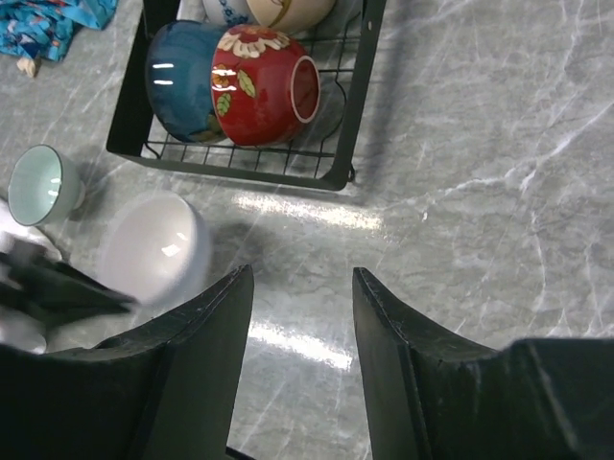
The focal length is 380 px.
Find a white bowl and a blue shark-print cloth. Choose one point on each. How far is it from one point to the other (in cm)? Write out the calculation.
White bowl: at (156, 249), depth ~ 39.5 cm
Blue shark-print cloth: at (36, 28), depth ~ 58.1 cm
Offset in the image plane ~ 42.6 cm
Depth offset = 58.1 - 39.5 = 18.6 cm
Straight-line distance = sqrt(offset in the image plane**2 + depth offset**2) = sqrt(42.6**2 + 18.6**2) = 46.5 cm
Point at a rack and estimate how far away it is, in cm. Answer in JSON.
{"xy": [317, 160], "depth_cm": 41.0}
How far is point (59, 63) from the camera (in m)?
0.617
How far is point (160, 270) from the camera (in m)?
0.389
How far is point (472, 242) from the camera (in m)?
0.340
